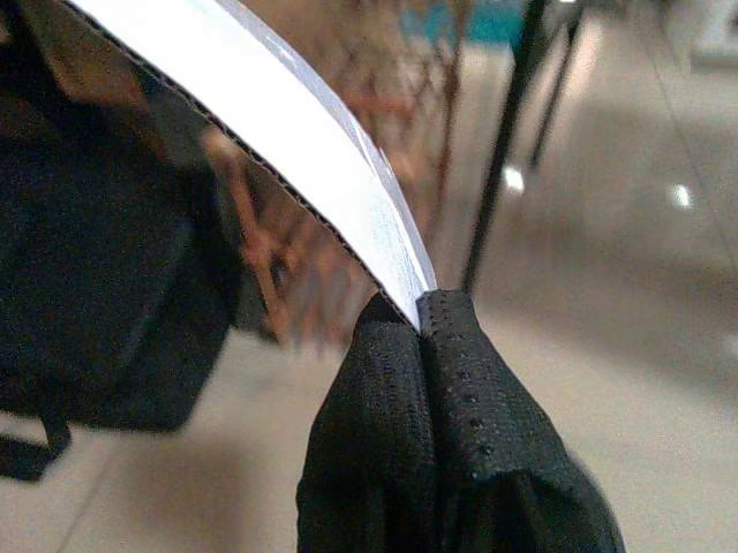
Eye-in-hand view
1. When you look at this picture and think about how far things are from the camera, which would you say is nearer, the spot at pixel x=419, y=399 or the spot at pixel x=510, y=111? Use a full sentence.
Depth-wise, of the spot at pixel x=419, y=399 and the spot at pixel x=510, y=111, the nearer is the spot at pixel x=419, y=399.
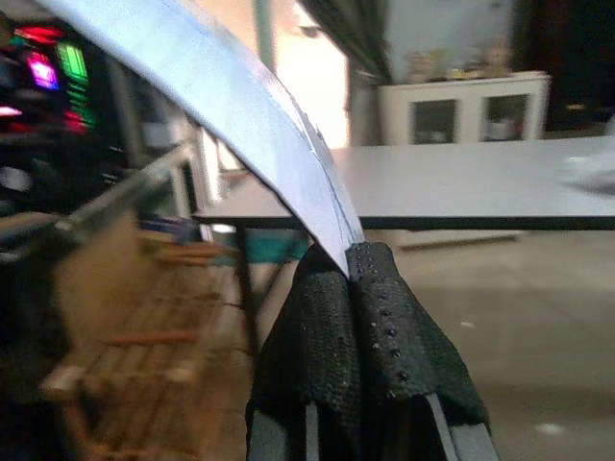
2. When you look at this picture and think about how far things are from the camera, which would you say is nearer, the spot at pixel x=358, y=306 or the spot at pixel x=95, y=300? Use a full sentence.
Depth-wise, of the spot at pixel x=358, y=306 and the spot at pixel x=95, y=300, the nearer is the spot at pixel x=358, y=306.
